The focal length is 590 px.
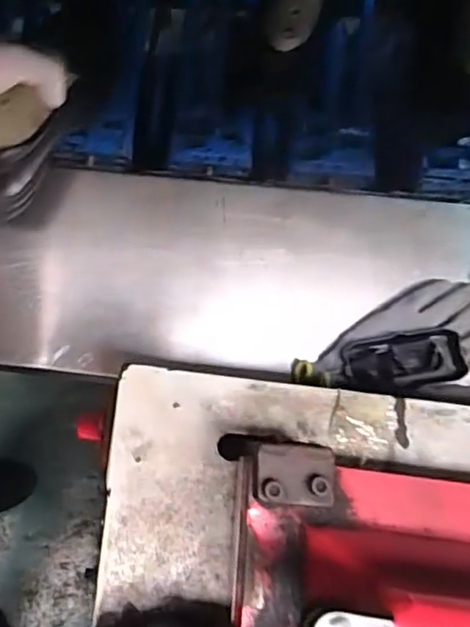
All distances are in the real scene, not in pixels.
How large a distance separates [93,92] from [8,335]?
312mm

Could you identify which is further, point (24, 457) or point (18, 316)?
point (24, 457)

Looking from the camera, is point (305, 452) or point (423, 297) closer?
point (305, 452)

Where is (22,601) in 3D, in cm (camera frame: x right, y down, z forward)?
(-45.4, 60.8, 119.1)

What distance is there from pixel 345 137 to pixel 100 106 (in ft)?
0.96

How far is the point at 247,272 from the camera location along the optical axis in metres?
0.66

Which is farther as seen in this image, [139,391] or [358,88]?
[358,88]

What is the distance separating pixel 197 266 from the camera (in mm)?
651

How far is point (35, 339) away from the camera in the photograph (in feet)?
1.94

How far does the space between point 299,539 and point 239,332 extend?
273mm

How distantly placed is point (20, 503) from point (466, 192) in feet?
3.30

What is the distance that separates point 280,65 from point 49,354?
439 mm

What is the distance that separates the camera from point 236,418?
0.46m

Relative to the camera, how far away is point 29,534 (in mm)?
1211

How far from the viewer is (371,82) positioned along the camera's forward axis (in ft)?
4.08

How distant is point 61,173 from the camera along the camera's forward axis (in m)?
0.62

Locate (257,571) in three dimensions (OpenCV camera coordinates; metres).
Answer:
(0.009, 0.161, 0.385)

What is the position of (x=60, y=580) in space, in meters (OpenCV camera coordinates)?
(-0.377, 0.565, 1.214)

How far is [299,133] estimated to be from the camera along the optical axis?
730mm

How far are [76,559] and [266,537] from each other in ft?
3.22

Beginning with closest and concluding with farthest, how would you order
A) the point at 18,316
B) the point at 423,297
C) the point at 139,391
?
1. the point at 139,391
2. the point at 18,316
3. the point at 423,297

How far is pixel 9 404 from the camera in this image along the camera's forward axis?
1.24 meters

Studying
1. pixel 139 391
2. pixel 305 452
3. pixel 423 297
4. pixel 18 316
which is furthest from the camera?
pixel 423 297
